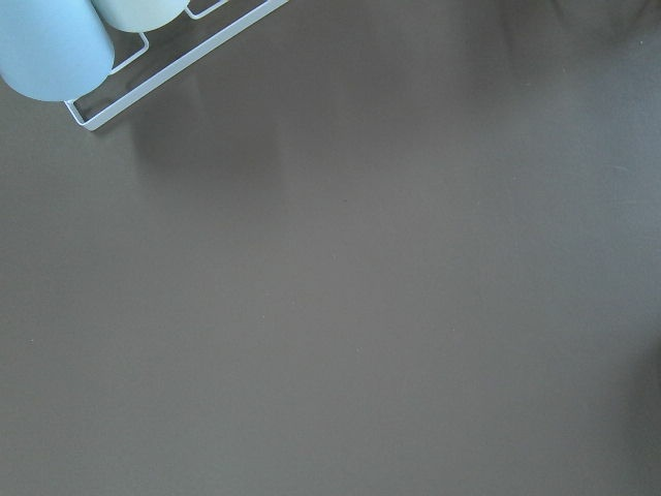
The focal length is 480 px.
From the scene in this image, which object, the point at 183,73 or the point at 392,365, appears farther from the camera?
the point at 183,73

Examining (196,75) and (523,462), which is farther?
(196,75)

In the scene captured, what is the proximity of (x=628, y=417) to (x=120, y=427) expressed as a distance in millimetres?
397

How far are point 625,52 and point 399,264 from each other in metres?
0.254

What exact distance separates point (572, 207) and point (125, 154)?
1.209 ft

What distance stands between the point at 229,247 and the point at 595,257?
291 millimetres

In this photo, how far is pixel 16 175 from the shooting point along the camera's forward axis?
40.6 centimetres

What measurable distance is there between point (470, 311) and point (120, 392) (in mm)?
287

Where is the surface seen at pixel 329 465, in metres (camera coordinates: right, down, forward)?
(-0.001, 0.167, 0.374)

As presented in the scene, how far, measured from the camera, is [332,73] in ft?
1.316

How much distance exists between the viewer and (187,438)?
1.250ft

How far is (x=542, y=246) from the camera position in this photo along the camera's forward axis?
381mm

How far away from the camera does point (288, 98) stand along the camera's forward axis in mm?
401

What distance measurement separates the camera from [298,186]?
0.394 meters

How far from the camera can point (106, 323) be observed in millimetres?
392

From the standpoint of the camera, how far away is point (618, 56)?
391 mm

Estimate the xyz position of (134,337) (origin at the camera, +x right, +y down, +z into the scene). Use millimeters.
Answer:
(-159, 70, 390)

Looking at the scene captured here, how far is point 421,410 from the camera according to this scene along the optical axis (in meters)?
0.374

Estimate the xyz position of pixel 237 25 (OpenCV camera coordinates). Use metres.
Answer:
(-0.078, -0.188, 0.400)

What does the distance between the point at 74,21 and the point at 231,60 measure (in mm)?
135

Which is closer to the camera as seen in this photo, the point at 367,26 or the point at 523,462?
the point at 523,462
